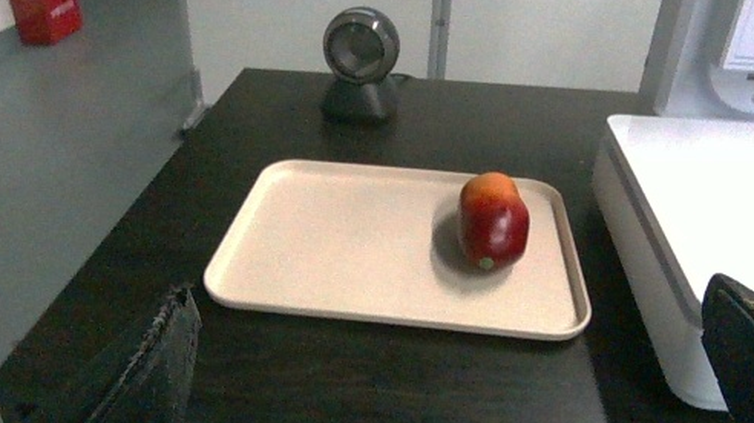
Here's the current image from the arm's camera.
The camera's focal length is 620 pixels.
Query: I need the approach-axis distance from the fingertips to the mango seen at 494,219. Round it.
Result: 33 cm.
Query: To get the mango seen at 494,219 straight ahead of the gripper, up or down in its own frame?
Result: Down.
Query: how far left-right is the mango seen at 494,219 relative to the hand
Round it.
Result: 7 cm to the right.
